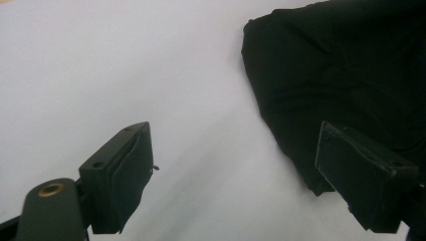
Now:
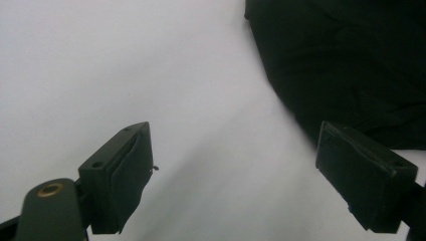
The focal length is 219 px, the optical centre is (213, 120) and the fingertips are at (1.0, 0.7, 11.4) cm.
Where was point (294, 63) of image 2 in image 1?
[287, 100]
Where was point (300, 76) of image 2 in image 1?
[293, 112]
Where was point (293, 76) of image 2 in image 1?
[286, 112]
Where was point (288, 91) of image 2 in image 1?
[281, 126]
